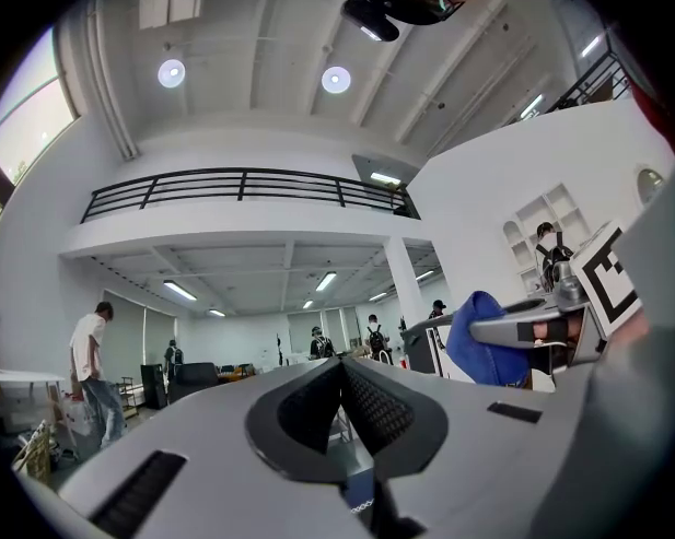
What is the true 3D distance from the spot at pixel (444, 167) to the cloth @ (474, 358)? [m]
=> 3.43 m
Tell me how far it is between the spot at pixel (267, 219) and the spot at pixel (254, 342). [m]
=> 4.78 m
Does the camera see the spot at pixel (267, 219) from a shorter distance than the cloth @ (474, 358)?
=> no
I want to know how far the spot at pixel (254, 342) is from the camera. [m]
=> 4.94 m
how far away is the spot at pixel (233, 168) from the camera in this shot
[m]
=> 2.14 m
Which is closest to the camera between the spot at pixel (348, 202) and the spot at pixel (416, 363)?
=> the spot at pixel (416, 363)
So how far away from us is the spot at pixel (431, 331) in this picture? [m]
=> 1.36 m
